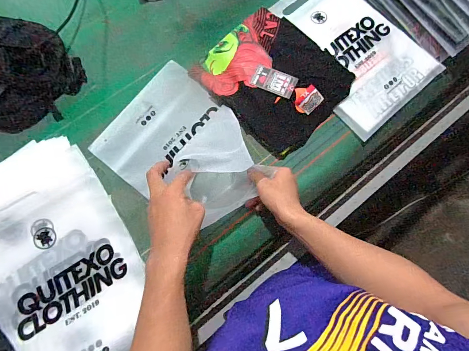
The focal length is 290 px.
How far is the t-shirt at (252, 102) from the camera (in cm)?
60.5
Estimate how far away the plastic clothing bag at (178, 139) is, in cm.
53.2
